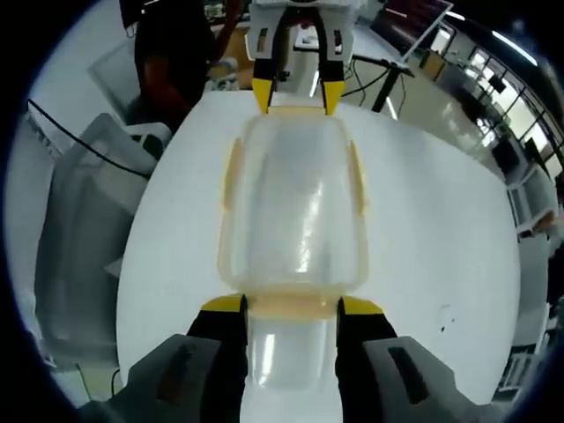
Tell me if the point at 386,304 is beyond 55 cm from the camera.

Nope

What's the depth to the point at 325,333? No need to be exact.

21 cm

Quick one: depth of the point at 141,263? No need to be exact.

22 cm

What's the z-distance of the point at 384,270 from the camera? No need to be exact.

25 cm

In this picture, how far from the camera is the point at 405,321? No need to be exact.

22 cm

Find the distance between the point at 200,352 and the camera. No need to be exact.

5 cm

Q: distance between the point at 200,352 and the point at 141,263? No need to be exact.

27 cm

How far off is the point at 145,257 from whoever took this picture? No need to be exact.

23 cm

